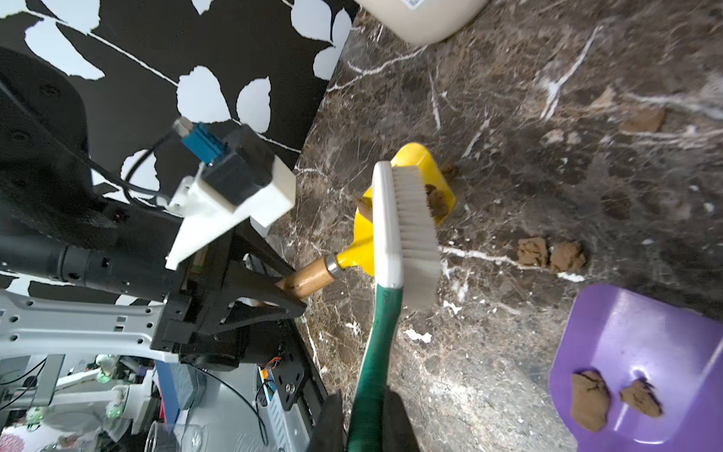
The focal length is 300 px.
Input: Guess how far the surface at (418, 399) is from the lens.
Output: The depth is 26.1 cm.
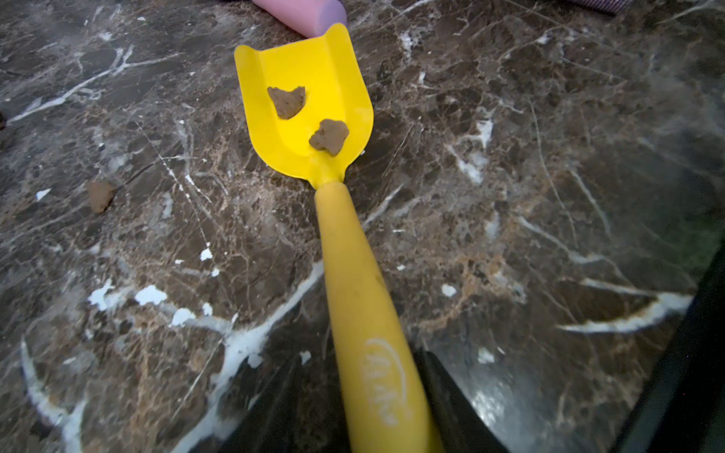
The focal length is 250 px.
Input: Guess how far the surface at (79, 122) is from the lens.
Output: The depth is 16.7 cm.
